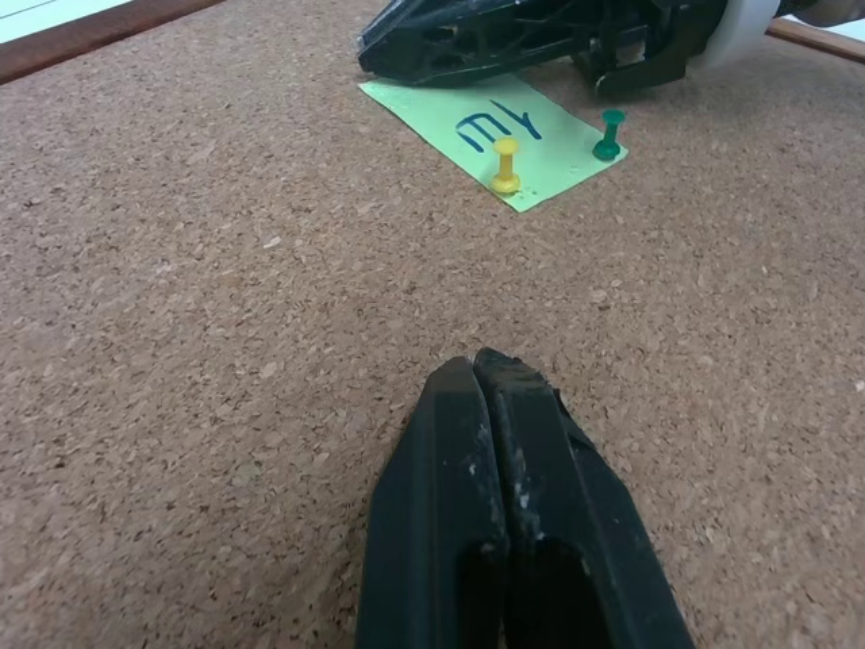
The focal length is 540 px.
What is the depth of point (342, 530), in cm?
8.7
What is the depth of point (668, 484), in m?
0.097
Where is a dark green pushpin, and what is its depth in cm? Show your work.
Pixel: (610, 134)
Opposite edges: (603, 161), (617, 110)
Size in the image = √((617 - 603)² + (161 - 110)²) = 53 px
Real size ≈ 1.6 cm
Distance from the camera = focal length · real size / size in the image = 540 · 1.6 / 53 = 16.3 cm
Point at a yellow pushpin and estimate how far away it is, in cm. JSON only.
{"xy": [507, 165], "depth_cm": 14.0}
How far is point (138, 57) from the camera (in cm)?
17.3
